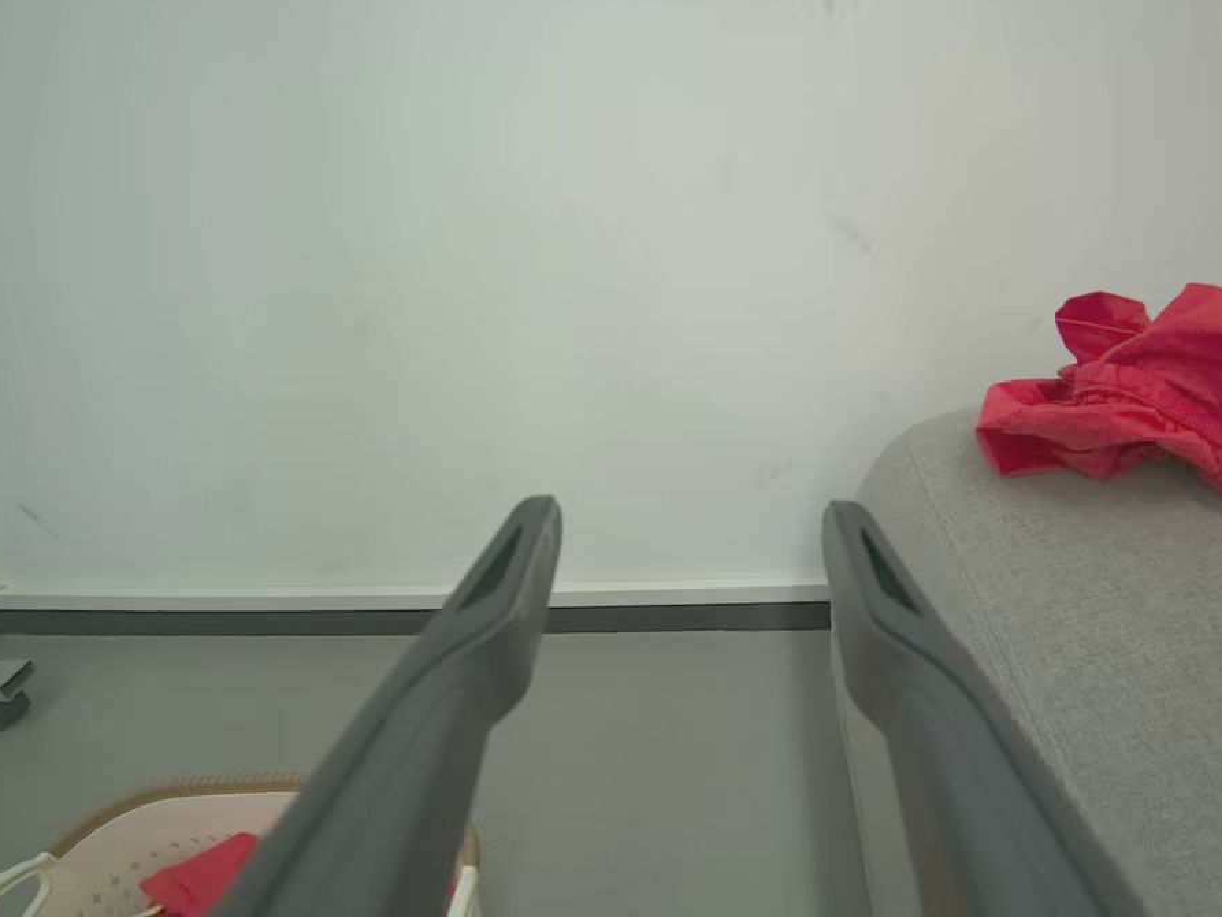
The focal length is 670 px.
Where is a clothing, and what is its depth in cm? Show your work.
Pixel: (1213, 385)
Edge pixels: (1190, 463), (1215, 288)
Size in pixels = sqrt((1215 - 1190)^2 + (463 - 288)^2) = 177 px
Actual size ≈ 8.3 cm
Depth = focal length * actual size / size in pixels = 670 * 8.3 / 177 = 31.4 cm
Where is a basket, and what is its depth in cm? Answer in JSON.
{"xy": [153, 830], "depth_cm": 45.2}
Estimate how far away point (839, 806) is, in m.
0.58
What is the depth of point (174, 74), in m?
0.50
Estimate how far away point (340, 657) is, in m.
0.76
